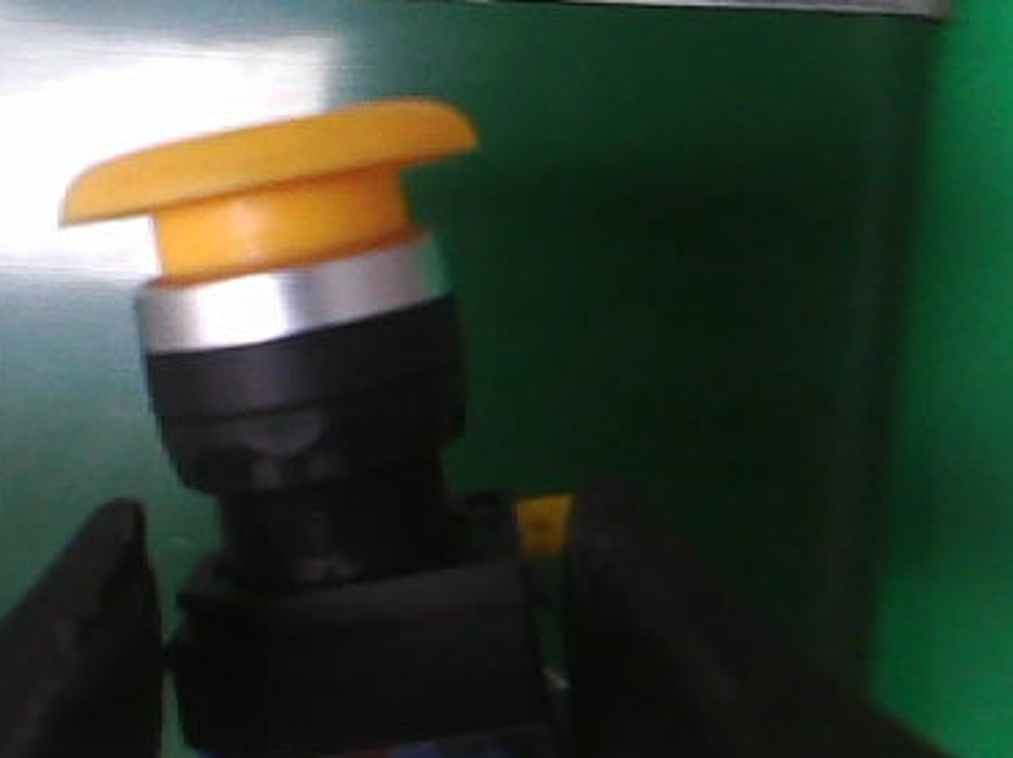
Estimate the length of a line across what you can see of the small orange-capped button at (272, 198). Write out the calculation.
True span ≈ 1.2 cm
Edges: (258, 127), (286, 267)
Span in the image = √((286 − 258)² + (267 − 127)²) = 143 px
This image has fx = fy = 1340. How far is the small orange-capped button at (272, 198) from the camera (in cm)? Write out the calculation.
Distance from the camera = focal length × true span / span in the image = 1340 × 1.2 / 143 = 11.2 cm
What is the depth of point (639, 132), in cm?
23.4
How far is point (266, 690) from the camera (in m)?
0.11
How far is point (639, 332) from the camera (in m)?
0.23
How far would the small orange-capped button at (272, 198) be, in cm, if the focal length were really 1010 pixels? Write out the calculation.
Distance from the camera = focal length × true span / span in the image = 1010 × 1.2 / 143 = 8.5 cm
